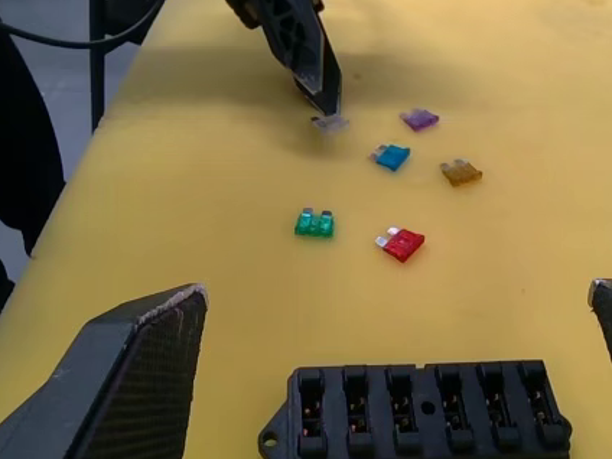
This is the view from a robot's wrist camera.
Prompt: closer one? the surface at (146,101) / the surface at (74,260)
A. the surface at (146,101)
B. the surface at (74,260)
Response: B

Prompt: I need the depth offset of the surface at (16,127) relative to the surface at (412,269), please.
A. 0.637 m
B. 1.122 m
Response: A

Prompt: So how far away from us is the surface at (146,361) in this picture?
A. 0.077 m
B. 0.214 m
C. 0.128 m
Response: A

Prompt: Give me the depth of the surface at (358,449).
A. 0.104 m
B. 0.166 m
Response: B

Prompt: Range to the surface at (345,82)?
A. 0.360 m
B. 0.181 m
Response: A

